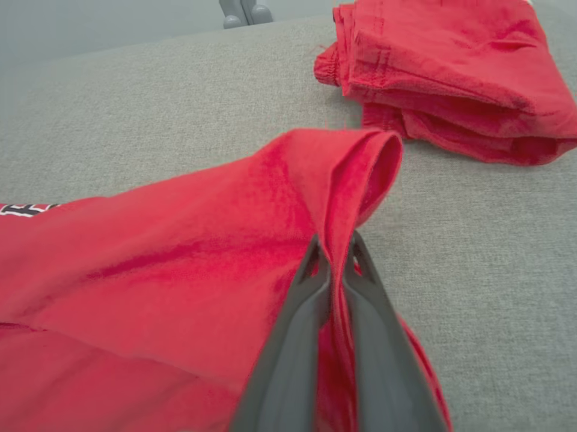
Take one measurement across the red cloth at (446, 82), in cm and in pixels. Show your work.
Actual size ≈ 14.1 cm
Endpoints: (322, 82), (564, 82)
Size in the image = 564 - 322 = 242 px
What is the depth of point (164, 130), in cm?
23.5
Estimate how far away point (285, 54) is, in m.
0.27
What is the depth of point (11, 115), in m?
0.29
